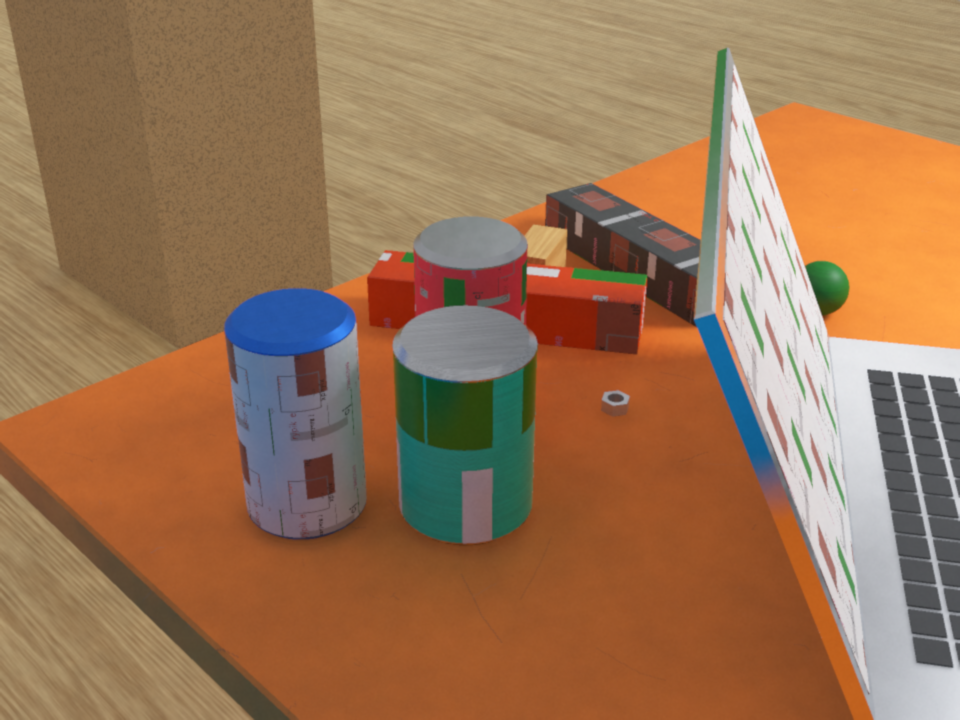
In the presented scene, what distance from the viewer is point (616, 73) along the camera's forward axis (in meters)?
3.751

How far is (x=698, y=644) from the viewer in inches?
21.72

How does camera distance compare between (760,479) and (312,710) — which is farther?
(312,710)

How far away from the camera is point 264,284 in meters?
2.295

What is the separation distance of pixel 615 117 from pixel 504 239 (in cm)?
282.1

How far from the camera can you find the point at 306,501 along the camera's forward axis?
1.969ft

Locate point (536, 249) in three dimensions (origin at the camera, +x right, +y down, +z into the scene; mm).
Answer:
(42, -81, 845)

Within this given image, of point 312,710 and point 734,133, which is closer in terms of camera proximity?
point 312,710

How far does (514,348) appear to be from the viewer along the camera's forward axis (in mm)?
575

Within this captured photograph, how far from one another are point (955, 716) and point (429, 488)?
0.267 meters

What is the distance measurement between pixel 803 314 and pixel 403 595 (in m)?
0.285

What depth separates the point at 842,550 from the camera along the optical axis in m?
0.544

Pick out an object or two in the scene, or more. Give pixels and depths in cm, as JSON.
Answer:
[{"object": "box", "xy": [629, 243], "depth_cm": 85.7}, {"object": "ball", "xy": [828, 285], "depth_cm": 81.0}]

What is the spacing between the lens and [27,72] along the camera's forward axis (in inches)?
88.52

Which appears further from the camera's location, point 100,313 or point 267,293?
point 100,313

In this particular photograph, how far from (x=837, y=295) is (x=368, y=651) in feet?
1.458

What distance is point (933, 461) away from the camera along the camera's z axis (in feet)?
2.161

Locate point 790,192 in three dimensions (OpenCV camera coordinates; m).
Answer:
(0.280, -0.151, 1.035)
